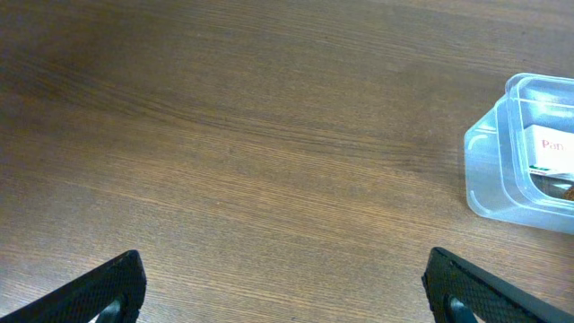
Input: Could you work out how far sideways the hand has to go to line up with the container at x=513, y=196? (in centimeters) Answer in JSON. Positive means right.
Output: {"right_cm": 20.5}
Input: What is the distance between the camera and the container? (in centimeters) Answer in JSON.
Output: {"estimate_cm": 26.2}
